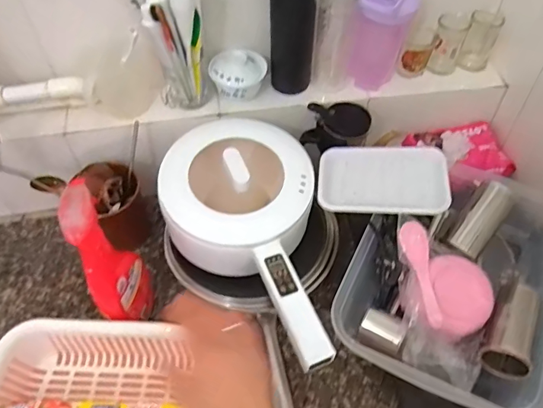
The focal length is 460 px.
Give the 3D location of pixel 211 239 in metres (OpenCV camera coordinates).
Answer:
(-0.082, 0.048, 0.629)

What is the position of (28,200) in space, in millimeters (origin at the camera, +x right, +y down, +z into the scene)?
(-460, -6, 868)

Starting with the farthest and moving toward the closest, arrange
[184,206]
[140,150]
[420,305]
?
[140,150]
[184,206]
[420,305]

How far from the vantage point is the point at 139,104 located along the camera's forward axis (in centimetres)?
79.8

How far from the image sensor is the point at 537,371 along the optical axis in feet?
1.786

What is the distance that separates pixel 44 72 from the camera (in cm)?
75.4

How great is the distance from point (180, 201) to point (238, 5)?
0.320 m

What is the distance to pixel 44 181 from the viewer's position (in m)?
0.701

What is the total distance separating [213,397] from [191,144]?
0.380 m

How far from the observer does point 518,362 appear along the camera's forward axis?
0.549 metres

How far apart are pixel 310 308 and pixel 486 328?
0.237 metres

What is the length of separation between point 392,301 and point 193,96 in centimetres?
44.4

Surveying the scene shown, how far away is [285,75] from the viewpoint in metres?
0.769

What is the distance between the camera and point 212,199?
30.29 inches

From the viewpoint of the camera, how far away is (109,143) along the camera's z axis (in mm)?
780

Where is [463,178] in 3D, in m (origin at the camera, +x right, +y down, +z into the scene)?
(0.321, -0.042, 0.766)

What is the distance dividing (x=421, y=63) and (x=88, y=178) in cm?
58.7

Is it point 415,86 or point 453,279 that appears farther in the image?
point 415,86

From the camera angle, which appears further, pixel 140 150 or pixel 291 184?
pixel 140 150

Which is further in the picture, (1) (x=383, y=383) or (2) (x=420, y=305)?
(1) (x=383, y=383)

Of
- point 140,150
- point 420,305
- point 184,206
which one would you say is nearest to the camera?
point 420,305

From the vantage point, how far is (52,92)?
27.17 inches
